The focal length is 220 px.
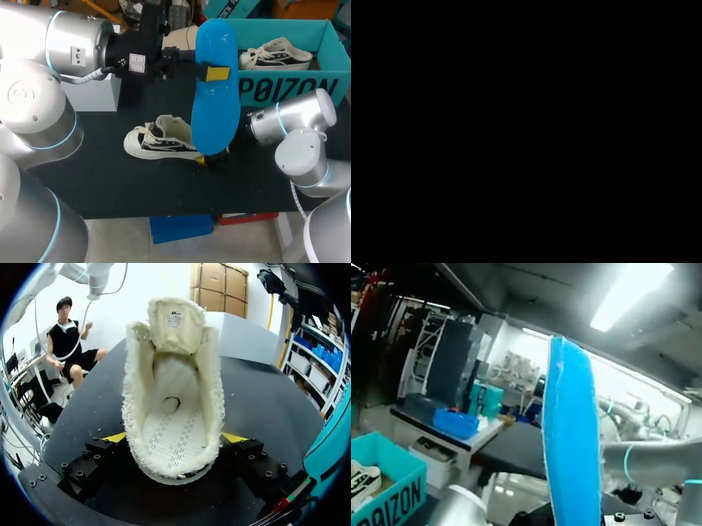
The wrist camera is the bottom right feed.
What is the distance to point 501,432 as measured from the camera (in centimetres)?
194.7

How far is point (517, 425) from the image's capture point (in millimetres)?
2446

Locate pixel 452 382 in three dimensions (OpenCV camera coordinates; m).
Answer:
(-0.655, -0.116, 1.805)

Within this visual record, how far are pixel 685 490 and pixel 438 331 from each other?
4358mm

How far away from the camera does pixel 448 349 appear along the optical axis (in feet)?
5.987

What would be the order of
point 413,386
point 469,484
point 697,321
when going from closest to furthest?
point 469,484 < point 697,321 < point 413,386

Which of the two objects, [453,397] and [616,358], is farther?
[616,358]

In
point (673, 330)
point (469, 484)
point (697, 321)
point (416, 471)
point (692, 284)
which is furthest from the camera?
point (673, 330)

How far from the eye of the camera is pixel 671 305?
2308mm

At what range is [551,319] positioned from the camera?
4696 millimetres

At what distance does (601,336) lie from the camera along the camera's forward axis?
4.409 m

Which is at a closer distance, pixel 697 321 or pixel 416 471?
pixel 416 471

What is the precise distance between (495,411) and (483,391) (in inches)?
11.06

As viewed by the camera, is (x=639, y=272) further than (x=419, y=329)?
No

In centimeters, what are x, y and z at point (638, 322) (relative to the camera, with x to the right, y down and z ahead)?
(184.9, -131.5, 322.2)

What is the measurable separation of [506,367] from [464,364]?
326.0cm

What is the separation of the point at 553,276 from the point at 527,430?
254.5 centimetres

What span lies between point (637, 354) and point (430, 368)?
4074mm

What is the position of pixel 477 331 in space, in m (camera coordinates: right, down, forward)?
(-0.459, -0.561, 1.850)

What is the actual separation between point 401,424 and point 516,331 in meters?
4.061

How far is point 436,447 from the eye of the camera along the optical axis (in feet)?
5.729

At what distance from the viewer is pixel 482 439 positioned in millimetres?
1581

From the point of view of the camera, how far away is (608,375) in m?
4.456
